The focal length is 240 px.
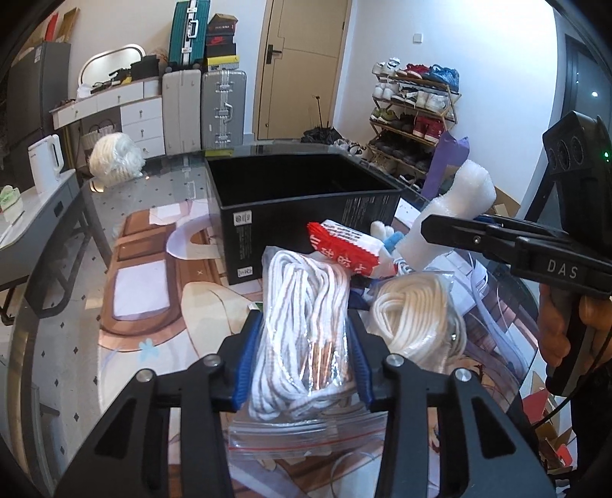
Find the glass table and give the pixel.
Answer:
(69, 307)

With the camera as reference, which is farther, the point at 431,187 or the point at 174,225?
the point at 431,187

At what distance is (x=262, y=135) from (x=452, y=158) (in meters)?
1.865

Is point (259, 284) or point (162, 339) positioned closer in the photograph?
point (162, 339)

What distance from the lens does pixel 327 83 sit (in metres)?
2.086

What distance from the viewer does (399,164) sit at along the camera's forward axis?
1707 millimetres

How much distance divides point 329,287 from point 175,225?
0.214 meters

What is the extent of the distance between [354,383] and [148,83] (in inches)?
79.12

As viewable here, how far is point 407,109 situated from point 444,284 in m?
1.886

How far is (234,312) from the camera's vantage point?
175mm

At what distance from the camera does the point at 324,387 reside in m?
0.087

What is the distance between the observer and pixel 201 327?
15.9 centimetres

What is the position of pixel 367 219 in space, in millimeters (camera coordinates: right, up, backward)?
(61, 34, -221)

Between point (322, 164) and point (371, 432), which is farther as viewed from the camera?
point (322, 164)

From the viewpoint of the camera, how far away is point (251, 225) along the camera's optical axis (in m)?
0.166

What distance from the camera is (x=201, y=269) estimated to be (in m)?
0.203

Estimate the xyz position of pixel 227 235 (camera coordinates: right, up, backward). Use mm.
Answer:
(-55, 14, -161)

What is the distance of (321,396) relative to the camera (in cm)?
8.4
